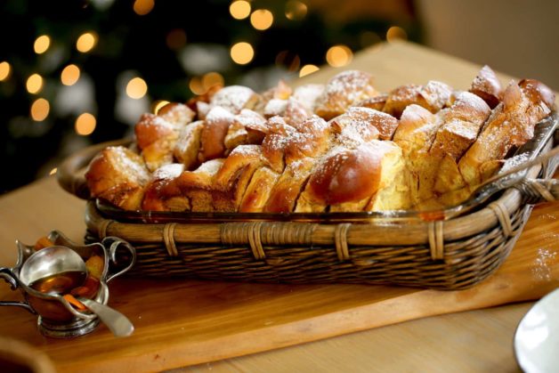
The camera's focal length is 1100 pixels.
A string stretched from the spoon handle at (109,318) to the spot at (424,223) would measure 8.9 inches.
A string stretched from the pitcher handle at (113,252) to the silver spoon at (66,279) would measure 1.6 inches.
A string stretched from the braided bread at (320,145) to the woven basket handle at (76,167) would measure 9.9 inches.
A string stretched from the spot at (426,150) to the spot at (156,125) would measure 9.5 inches.
